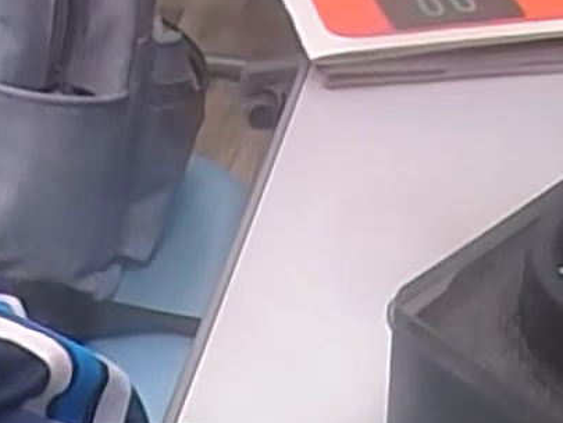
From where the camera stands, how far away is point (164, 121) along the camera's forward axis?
0.740m

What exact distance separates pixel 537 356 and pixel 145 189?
20.59 inches

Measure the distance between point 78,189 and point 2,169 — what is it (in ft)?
0.180

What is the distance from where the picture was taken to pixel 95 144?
0.656 m

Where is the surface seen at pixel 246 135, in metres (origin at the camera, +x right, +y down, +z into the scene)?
(-0.053, -0.111, 1.513)

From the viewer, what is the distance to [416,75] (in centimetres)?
48.9

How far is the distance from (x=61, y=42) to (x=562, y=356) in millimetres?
492

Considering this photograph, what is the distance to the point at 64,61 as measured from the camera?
682 mm

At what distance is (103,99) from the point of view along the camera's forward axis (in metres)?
0.669

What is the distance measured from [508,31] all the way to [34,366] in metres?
0.314

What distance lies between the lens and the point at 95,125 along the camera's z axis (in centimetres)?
65.9

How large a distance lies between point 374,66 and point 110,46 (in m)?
0.249

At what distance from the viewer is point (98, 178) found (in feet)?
2.158

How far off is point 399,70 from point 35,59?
29.1cm

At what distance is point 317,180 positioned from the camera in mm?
547

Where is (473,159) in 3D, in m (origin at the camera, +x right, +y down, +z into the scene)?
(0.097, -0.026, 0.522)

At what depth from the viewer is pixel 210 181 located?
0.830 meters

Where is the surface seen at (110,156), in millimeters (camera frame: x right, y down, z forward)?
(-111, -35, 660)
